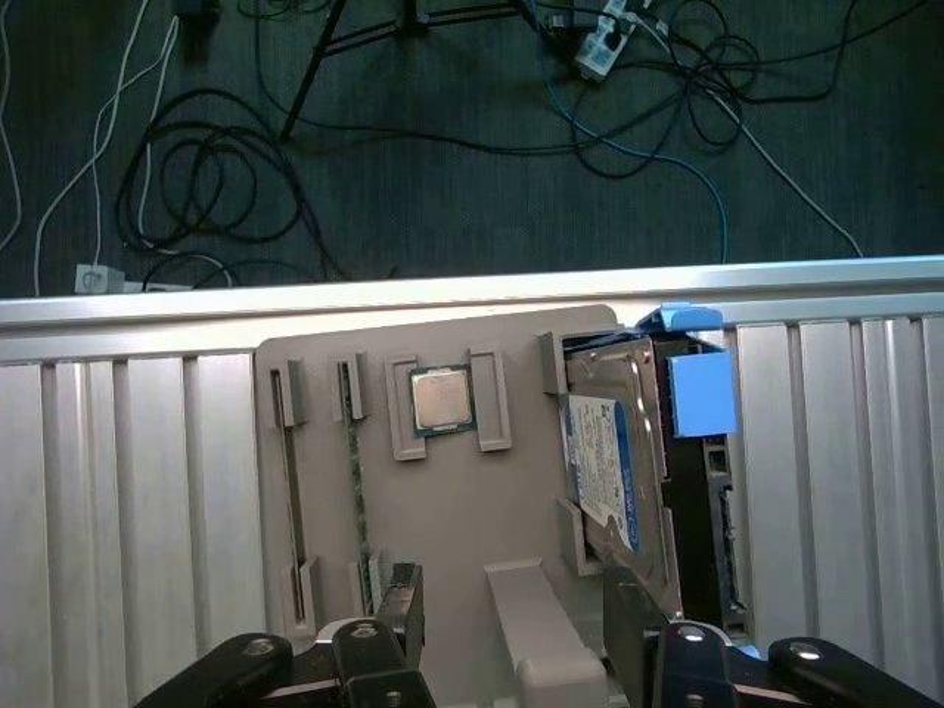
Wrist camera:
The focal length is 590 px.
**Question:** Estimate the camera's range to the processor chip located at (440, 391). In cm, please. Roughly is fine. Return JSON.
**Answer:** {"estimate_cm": 33}

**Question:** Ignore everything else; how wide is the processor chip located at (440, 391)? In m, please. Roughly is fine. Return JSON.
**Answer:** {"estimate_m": 0.03}

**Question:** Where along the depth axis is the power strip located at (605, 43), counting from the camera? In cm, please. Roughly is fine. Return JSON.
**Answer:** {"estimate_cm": 120}

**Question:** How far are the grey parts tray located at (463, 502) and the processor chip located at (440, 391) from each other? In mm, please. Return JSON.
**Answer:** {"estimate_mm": 65}

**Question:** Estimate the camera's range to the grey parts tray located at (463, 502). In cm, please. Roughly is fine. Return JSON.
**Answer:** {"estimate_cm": 33}

